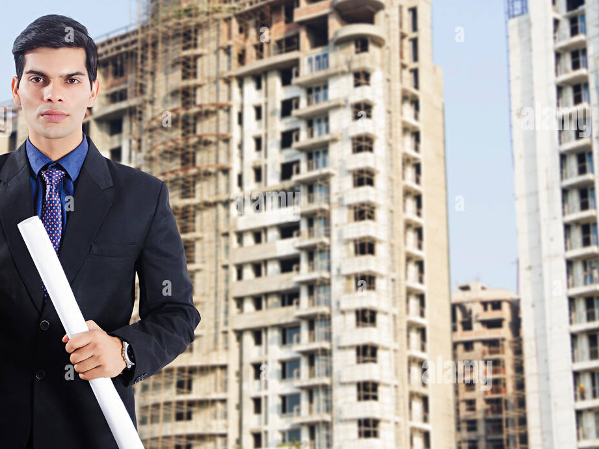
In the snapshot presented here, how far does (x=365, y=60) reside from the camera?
150 feet

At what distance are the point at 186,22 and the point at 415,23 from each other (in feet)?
36.1

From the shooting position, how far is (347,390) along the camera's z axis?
4171cm

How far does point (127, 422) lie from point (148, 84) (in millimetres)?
49374

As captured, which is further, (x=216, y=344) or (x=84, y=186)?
(x=216, y=344)

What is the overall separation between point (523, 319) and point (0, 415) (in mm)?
42687

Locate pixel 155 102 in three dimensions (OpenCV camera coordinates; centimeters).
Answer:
(-688, -583, 5024)

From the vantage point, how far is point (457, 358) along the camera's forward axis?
183 ft

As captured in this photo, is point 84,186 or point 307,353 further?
point 307,353

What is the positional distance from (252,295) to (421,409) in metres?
8.88

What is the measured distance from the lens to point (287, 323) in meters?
44.5

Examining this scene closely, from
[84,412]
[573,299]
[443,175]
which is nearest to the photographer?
[84,412]

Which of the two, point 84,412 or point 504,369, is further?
point 504,369

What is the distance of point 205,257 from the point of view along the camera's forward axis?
1882 inches

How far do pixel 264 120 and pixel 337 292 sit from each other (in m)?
9.98

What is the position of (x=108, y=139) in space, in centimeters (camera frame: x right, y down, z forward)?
(-979, -438, 5407)

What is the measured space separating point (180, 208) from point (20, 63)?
153ft

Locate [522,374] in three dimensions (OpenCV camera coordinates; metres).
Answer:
(10.30, 6.94, 49.11)

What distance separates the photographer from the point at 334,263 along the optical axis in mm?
43681

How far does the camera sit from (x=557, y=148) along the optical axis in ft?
146

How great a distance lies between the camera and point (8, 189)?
2245 mm

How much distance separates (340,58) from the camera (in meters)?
46.4

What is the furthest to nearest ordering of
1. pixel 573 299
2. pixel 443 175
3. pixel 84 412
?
pixel 443 175 → pixel 573 299 → pixel 84 412
